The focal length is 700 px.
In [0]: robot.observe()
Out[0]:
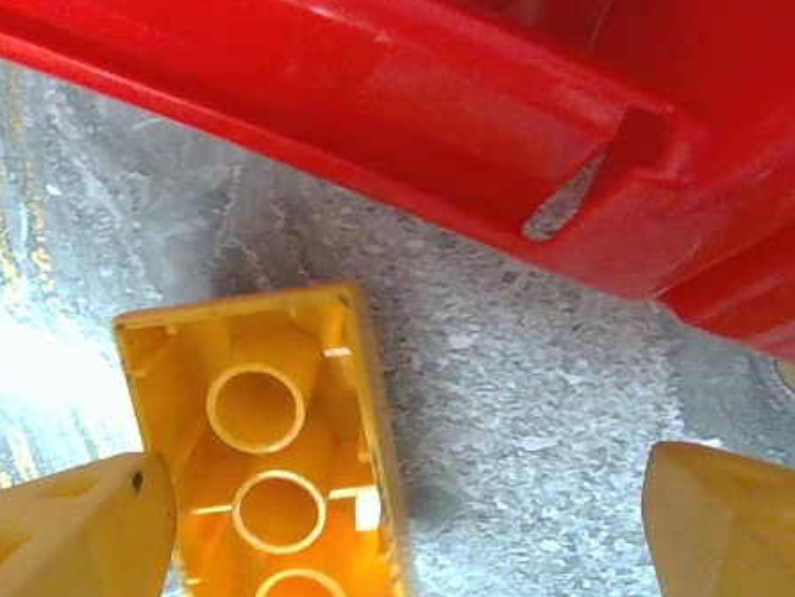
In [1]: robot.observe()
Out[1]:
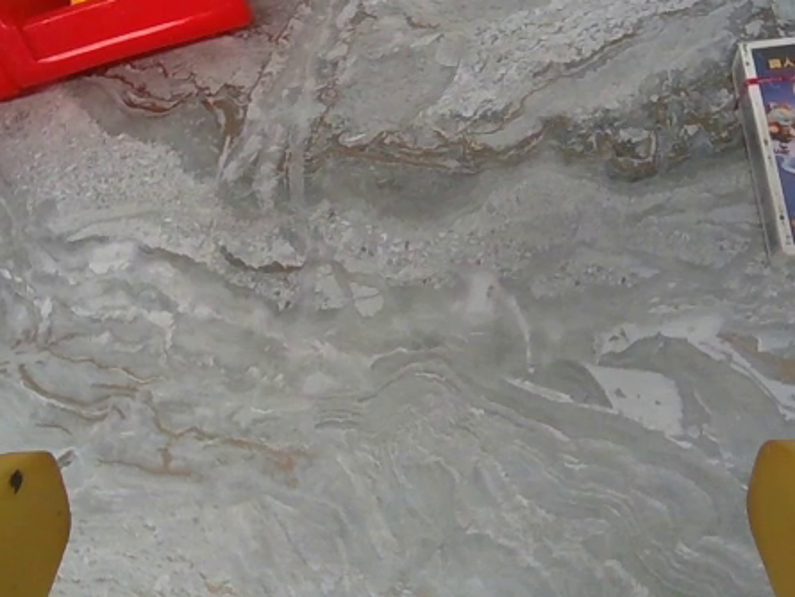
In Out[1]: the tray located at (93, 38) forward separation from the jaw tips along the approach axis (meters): 0.264
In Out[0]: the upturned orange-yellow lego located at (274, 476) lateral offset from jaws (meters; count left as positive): 0.020
